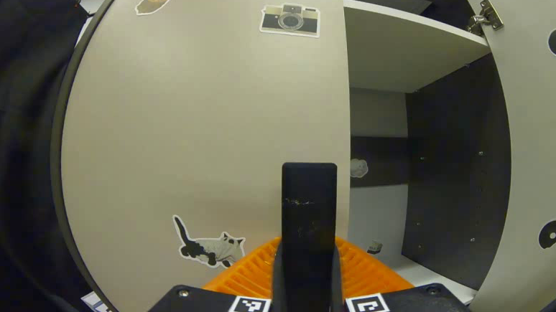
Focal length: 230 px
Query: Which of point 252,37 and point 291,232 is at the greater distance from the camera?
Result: I'd go with point 252,37.
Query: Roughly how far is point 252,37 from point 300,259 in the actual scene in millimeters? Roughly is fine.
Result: Just about 178 mm.
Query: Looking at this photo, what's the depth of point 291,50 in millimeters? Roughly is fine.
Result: Roughly 157 mm from the viewpoint.
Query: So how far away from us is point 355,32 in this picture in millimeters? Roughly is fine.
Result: About 229 mm from the camera.
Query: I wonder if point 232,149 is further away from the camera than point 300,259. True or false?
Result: True.
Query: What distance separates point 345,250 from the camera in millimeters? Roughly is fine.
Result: Its depth is about 120 mm.
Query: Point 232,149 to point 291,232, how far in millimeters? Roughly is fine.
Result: 73 mm or so.
